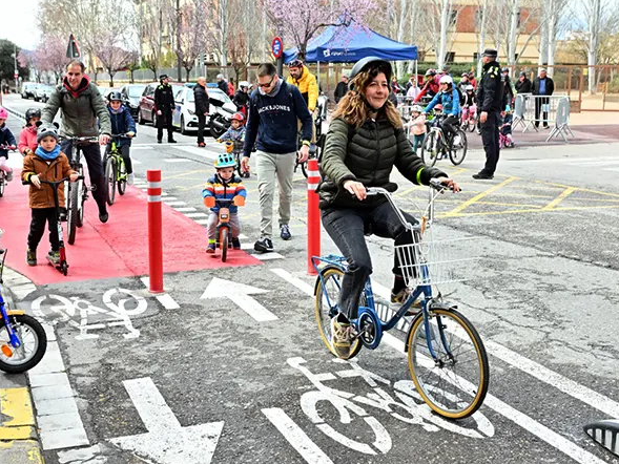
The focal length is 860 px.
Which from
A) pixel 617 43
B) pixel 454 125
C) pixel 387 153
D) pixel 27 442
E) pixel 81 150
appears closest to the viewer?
pixel 27 442

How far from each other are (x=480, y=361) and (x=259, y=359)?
1.85 meters

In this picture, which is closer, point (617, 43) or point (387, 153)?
point (387, 153)

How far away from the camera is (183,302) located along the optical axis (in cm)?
730

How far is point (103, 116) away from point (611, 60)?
66.4 meters

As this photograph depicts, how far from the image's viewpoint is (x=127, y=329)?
257 inches

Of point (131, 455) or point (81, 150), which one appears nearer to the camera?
point (131, 455)

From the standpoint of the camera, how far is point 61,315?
6879mm

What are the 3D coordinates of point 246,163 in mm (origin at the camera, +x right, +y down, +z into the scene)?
(-667, -727, 9022)

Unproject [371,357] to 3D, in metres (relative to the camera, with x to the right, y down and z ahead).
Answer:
(0.42, 0.86, 5.88)

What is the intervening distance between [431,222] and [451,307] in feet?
1.53

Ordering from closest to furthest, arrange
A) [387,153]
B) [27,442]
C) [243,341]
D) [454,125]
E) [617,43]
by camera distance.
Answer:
[27,442] < [387,153] < [243,341] < [454,125] < [617,43]

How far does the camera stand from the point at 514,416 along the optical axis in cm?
485

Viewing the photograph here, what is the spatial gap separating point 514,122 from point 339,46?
655cm

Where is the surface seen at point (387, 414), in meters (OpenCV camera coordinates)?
(0.44, 1.03, 4.88)

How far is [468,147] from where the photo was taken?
76.1 ft

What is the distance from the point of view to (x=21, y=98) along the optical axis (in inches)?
3035

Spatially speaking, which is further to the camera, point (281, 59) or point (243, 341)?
point (281, 59)

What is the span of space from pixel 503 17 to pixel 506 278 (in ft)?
187

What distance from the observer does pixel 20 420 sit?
4621 millimetres

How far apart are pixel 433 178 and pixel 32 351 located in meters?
2.76

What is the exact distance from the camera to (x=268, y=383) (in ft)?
17.6

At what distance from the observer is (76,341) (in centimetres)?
619
